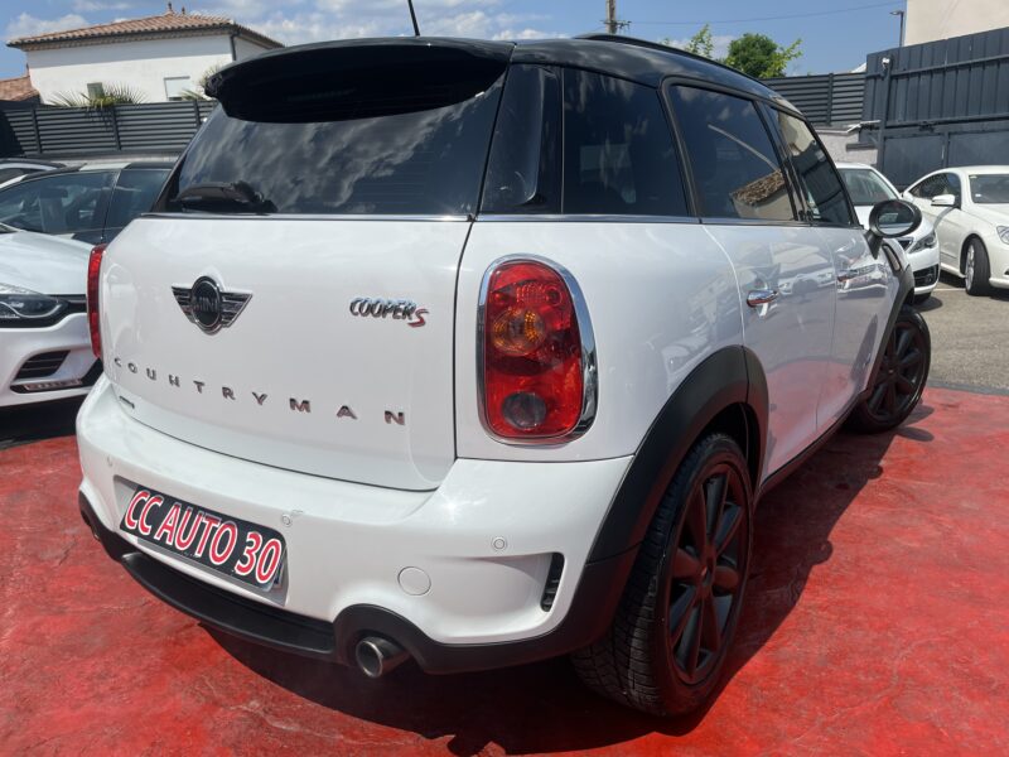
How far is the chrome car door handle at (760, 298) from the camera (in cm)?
190.0
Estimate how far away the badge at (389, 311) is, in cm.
133.7
